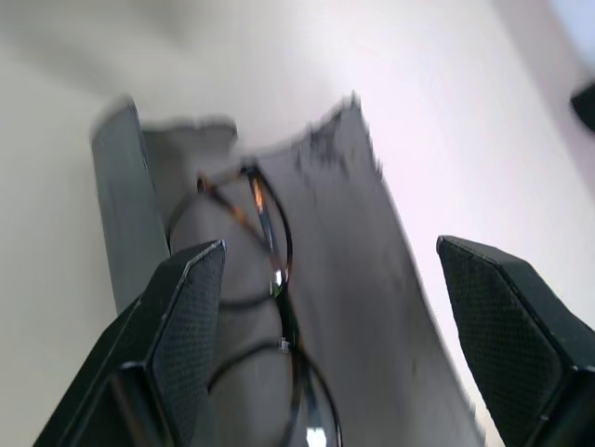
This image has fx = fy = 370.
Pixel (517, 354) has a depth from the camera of 0.066 m.
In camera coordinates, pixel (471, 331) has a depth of 0.082 m.
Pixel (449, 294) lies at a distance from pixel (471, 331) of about 0.015 m.
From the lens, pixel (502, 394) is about 0.070 m away.
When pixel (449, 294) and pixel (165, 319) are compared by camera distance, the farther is pixel (449, 294).
